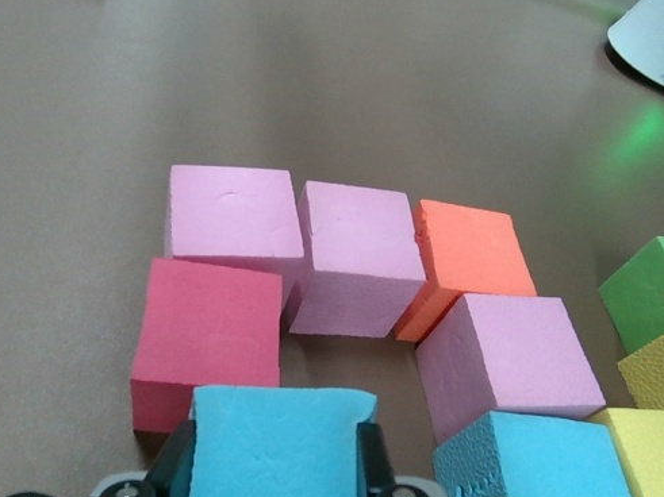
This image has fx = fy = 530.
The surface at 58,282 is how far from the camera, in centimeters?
The camera is 27.4 centimeters from the surface at 58,282.
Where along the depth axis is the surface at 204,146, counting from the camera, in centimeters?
About 36.9 centimeters from the camera.
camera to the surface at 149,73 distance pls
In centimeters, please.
Close to 40.0 centimeters.
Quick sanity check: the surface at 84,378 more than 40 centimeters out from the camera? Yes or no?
No
